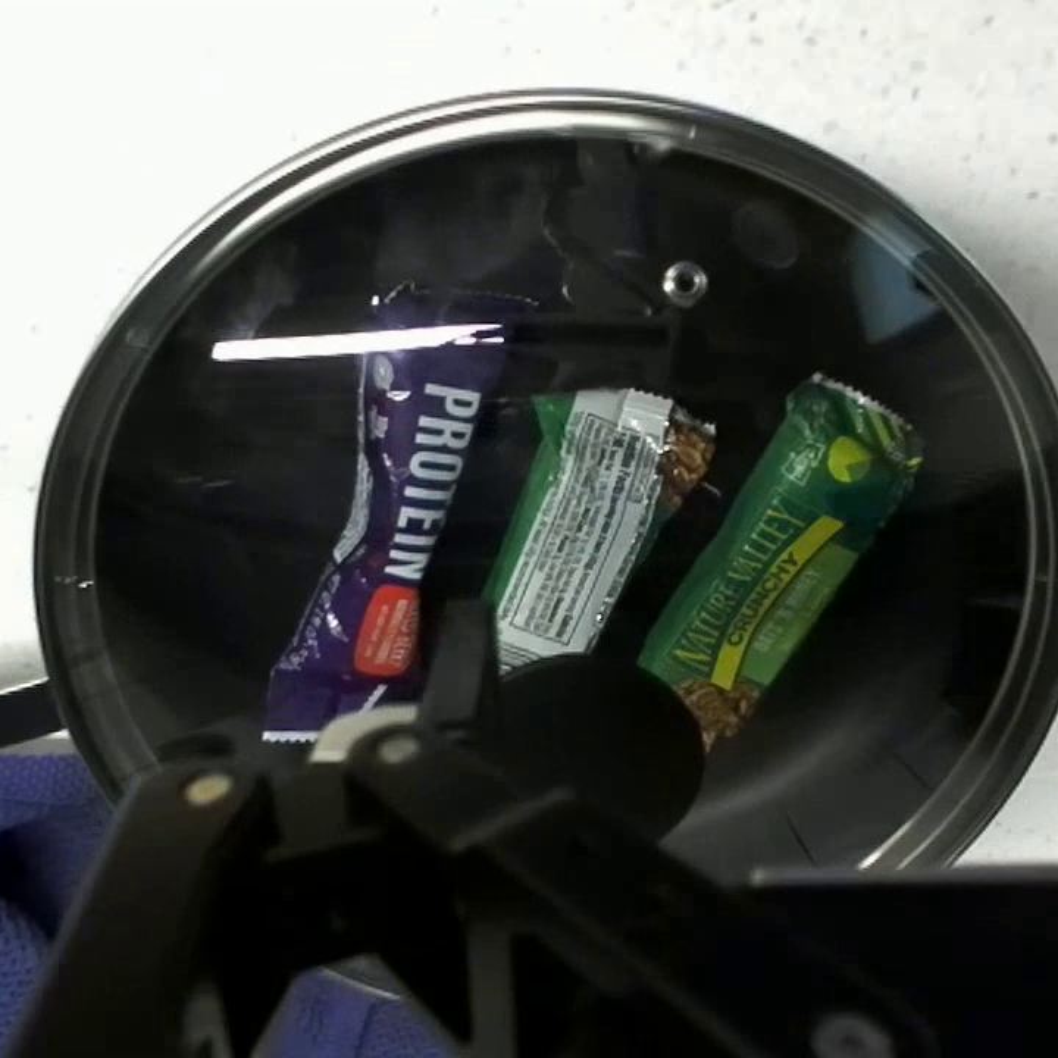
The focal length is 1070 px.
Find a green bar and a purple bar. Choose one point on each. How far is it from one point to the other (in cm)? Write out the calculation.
Green bar: pixel (789, 545), depth ≈ 32.0 cm
Purple bar: pixel (388, 529), depth ≈ 30.7 cm
Offset in the image plane ≈ 11.7 cm
Depth offset = 32.0 - 30.7 = 1.3 cm
Distance = sqrt(offset in the image plane^2 + depth offset^2) = sqrt(11.7^2 + 1.3^2) = 11.8 cm
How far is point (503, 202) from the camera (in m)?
0.293
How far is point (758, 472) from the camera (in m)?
0.325
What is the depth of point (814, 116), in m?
0.298
